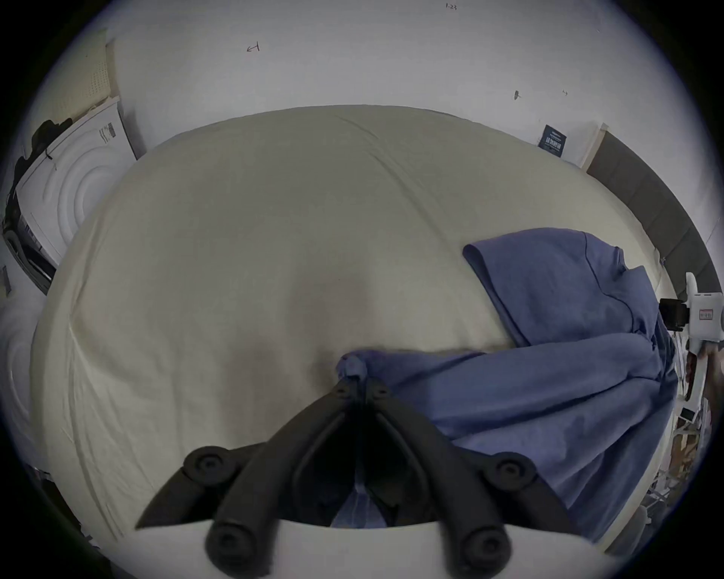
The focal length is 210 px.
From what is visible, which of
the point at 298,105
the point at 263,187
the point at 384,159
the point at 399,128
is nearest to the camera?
the point at 263,187

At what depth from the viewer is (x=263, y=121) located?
402 mm

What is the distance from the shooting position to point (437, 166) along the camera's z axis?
0.243 metres

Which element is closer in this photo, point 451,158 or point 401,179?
point 401,179

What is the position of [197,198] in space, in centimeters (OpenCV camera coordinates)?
(-19.8, -11.0, 19.2)

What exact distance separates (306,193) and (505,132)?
91.7cm

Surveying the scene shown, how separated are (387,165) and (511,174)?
236 mm

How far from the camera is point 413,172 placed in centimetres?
22.6

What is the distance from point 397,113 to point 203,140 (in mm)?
519

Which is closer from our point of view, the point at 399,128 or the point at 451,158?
the point at 451,158

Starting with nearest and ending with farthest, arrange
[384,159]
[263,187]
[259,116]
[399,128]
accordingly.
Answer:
[263,187]
[384,159]
[399,128]
[259,116]

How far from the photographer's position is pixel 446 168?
243 millimetres

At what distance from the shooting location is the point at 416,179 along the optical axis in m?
0.220

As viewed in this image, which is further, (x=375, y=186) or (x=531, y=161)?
(x=531, y=161)

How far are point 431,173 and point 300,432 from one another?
10.97 inches

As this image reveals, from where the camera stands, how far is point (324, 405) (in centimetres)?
8.2

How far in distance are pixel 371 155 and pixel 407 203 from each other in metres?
0.097

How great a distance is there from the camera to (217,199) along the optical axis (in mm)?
191

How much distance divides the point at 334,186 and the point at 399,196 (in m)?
0.069

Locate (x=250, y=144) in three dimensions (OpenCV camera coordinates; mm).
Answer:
(-189, -248, 276)

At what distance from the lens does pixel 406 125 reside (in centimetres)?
35.5

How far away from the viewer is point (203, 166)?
0.785 feet

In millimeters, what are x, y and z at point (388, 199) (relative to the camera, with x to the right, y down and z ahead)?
(26, -92, 203)
